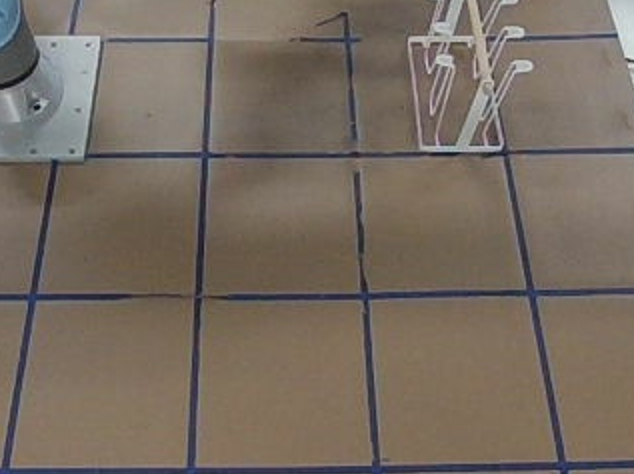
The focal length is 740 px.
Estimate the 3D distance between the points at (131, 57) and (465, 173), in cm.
59.9
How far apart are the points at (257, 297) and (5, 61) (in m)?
0.504
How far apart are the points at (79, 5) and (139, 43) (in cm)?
14.6
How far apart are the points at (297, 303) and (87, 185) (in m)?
0.382
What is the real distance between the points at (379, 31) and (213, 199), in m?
0.438
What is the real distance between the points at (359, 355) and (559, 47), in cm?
66.1
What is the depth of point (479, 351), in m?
1.019
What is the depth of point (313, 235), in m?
1.111
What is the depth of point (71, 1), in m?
1.345
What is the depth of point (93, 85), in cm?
123.3
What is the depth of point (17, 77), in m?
1.116
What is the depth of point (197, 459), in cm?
95.2
